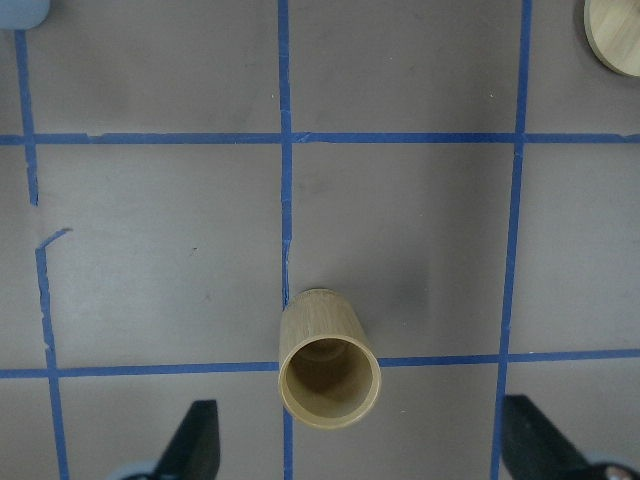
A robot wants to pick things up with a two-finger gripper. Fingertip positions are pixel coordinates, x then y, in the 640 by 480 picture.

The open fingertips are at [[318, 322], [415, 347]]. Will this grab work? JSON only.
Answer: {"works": false, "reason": "finger_hits_object"}

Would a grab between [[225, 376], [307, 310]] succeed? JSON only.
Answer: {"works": false, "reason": "slips"}

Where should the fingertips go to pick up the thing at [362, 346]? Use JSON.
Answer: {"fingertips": [[274, 375], [378, 357]]}

